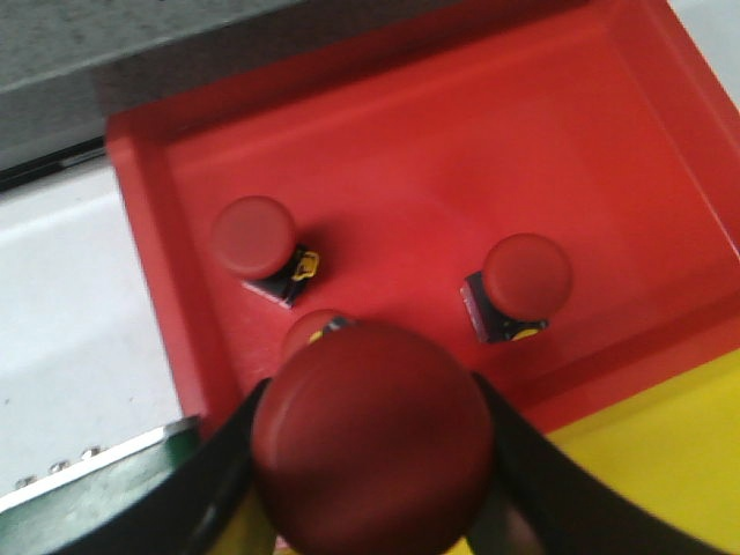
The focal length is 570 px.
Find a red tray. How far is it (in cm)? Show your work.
Location: (579, 126)
Edges: (393, 27), (495, 382)
Span in the image = sqrt((495 - 393)^2 + (382 - 27)^2) = 369 px
Actual span: about 20.0 cm
Depth = focal length * actual span / span in the image = 570 * 20.0 / 369 = 30.9 cm
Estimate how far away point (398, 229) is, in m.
0.33
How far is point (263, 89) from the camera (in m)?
0.32
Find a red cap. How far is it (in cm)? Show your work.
Location: (527, 272)
Edges: (482, 277), (571, 277)
Span in the image = 571 - 482 = 89 px
Actual span: about 3.6 cm
Depth = focal length * actual span / span in the image = 570 * 3.6 / 89 = 23.1 cm
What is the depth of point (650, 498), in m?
0.29
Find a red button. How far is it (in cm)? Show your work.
Location: (374, 433)
Edges: (252, 438), (491, 438)
Span in the image = 491 - 252 = 239 px
Actual span: about 3.6 cm
Depth = focal length * actual span / span in the image = 570 * 3.6 / 239 = 8.6 cm
